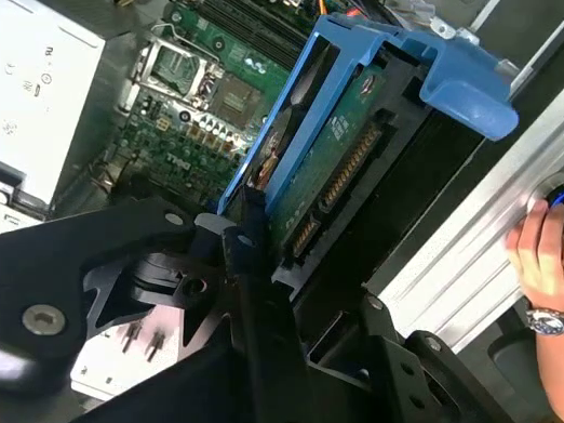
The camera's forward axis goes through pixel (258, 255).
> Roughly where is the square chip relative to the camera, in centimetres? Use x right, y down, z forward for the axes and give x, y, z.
(-2.1, -15.1, 41.6)
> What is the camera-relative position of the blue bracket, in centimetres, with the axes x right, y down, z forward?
(4.5, -3.7, 9.3)
